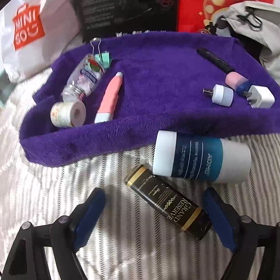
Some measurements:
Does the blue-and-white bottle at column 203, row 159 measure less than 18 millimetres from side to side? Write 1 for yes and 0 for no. 0
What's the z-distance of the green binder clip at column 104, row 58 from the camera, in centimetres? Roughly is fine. Around 18 centimetres.
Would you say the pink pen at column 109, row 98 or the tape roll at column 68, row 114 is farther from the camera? The pink pen is the farther one.
